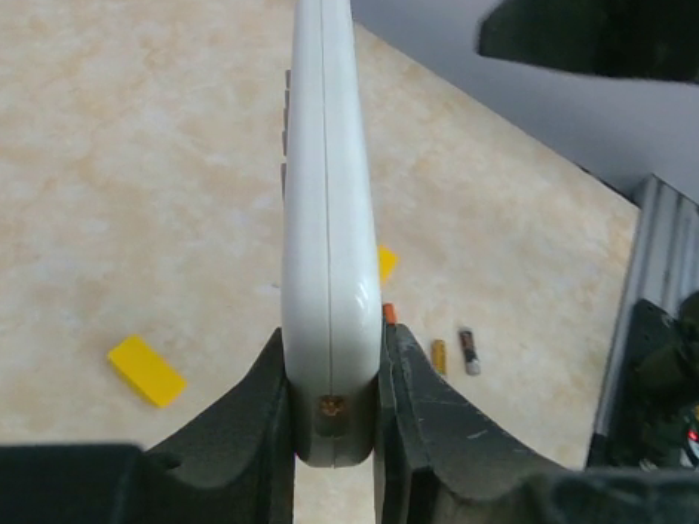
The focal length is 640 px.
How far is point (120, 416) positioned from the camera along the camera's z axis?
0.43 meters

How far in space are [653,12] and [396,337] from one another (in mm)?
190

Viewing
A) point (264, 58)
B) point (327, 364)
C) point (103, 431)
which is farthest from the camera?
point (264, 58)

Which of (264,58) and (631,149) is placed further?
(631,149)

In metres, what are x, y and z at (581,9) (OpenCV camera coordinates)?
(0.088, -0.096, 0.243)

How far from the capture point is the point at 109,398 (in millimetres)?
434

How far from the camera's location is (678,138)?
0.76 metres

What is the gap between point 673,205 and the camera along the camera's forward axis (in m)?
0.79

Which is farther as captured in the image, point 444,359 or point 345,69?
point 444,359

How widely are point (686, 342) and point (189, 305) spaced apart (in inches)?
16.02

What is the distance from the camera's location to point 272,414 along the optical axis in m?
0.10

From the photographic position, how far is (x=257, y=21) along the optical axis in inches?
27.47

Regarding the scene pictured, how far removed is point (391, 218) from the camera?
2.016 ft

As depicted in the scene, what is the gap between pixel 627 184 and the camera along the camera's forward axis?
0.81 m

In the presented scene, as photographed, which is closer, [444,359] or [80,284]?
[80,284]

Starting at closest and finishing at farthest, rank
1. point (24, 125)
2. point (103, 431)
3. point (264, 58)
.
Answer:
1. point (103, 431)
2. point (24, 125)
3. point (264, 58)

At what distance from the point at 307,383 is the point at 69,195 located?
1.489 feet

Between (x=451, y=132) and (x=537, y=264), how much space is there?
0.581ft

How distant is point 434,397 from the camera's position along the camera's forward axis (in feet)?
0.35

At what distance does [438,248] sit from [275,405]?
52.6 centimetres

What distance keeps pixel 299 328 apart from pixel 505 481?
0.142ft

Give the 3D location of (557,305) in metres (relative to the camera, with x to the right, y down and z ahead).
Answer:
(0.205, 0.043, 0.634)

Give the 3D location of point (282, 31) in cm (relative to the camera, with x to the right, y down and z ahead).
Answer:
(-7.4, -25.3, 70.3)
